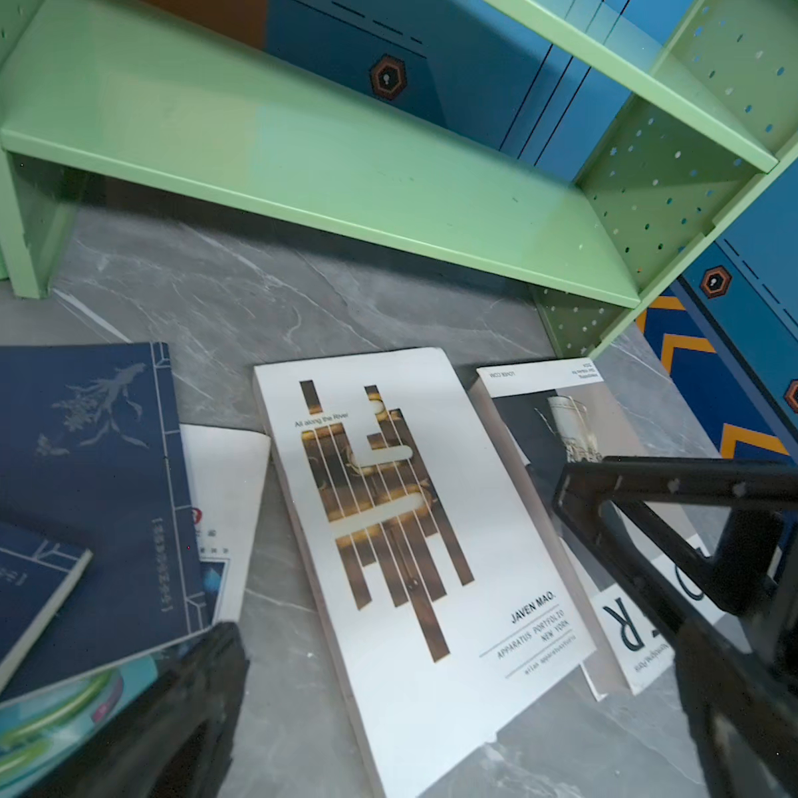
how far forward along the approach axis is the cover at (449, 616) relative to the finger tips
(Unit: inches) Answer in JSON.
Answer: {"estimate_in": 5.6}
